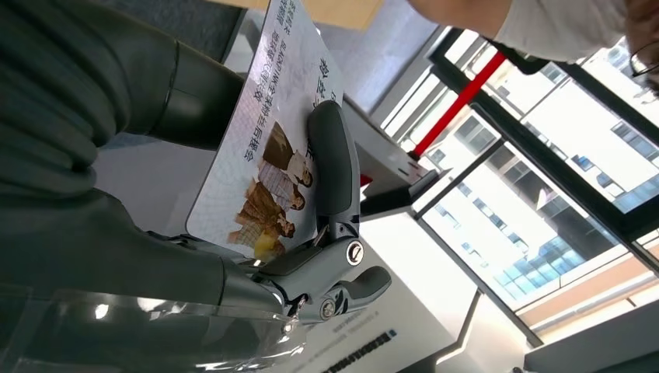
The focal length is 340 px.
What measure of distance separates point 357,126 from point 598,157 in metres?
2.816

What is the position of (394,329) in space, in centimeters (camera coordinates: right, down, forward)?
(63.7, 135.2, 324.4)

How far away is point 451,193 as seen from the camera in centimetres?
387.7

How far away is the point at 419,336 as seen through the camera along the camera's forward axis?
3.113m

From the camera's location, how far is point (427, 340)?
10.088ft

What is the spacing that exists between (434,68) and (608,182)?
191.6 centimetres

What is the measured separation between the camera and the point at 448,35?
325.9 centimetres

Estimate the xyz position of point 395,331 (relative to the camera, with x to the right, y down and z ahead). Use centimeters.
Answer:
(64.5, 136.9, 324.7)

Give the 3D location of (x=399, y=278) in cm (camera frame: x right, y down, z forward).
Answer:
(65.7, 81.3, 309.8)

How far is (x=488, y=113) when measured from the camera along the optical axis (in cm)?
328.6

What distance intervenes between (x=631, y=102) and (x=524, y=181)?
1061 millimetres

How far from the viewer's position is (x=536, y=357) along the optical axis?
317.1 cm

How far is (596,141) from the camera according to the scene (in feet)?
9.770

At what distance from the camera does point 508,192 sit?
3.552m

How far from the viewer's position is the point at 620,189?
2.946m

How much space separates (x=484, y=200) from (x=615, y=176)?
3.746ft
